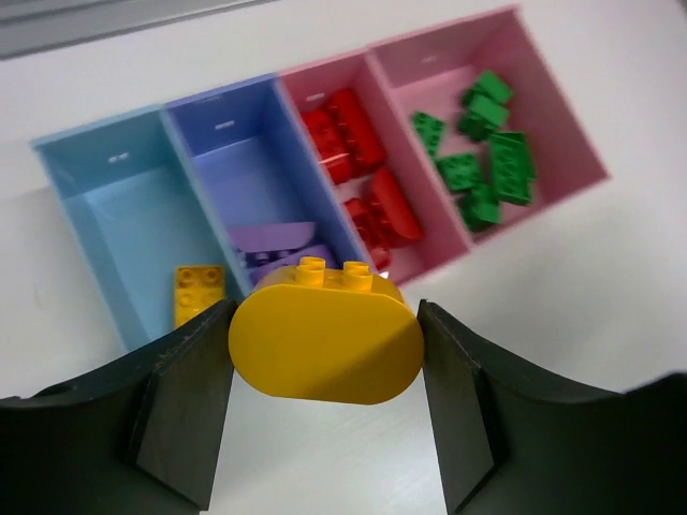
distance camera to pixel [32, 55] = 31.4 cm
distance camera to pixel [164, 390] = 8.5 cm
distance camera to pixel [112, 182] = 30.4 cm
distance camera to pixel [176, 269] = 28.6 cm
